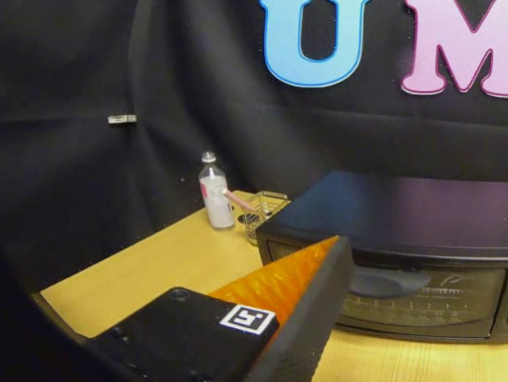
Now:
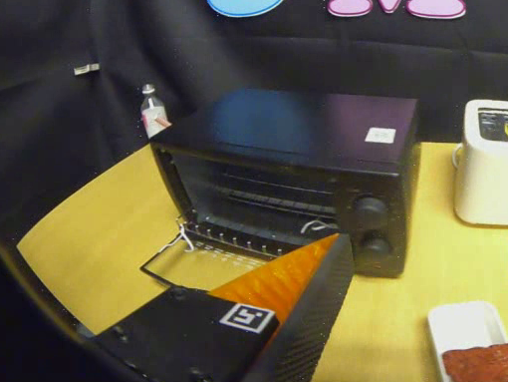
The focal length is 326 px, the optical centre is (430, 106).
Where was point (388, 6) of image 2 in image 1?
[463, 85]
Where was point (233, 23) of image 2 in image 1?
[297, 93]
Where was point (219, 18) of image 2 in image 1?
[281, 86]
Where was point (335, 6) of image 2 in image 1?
[408, 83]
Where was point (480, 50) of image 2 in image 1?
out of view
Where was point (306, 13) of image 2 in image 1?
[376, 88]
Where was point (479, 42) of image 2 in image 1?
out of view
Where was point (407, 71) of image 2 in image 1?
[481, 148]
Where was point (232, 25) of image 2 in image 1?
[295, 95]
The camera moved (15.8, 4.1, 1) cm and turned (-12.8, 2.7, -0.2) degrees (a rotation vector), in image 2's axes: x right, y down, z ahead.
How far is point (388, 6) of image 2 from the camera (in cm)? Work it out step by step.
Match in image 1: (463, 85)
Lens distortion: too large to triangulate
Depth by eye ≈ 81.1 cm
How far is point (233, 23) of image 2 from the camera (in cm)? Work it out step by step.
Match in image 1: (297, 93)
Lens distortion: too large to triangulate
Depth by eye ≈ 77.6 cm
